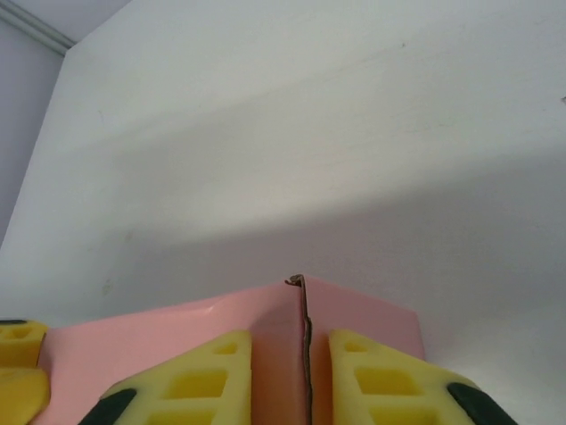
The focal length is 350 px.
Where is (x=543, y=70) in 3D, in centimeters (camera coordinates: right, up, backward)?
(12.1, 6.6, -16.0)

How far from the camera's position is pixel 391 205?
0.603ft

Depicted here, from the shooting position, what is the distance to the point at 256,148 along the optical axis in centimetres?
25.8

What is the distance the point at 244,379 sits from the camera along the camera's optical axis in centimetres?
6.8

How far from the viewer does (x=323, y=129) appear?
22.6 cm

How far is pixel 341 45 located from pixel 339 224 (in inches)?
5.07

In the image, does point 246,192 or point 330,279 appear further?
point 246,192

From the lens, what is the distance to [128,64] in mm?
445

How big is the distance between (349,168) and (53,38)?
26.44 inches

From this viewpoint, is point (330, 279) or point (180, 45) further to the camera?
point (180, 45)

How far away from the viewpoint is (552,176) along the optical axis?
146 mm

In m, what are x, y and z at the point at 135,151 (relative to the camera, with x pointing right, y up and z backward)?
(-0.156, 0.064, -0.366)

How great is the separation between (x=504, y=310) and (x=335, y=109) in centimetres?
14.7

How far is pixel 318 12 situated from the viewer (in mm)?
262

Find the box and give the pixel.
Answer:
(363,320)

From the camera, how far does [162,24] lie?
0.420m

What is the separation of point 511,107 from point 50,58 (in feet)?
2.425

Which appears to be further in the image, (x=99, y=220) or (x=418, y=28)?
(x=99, y=220)
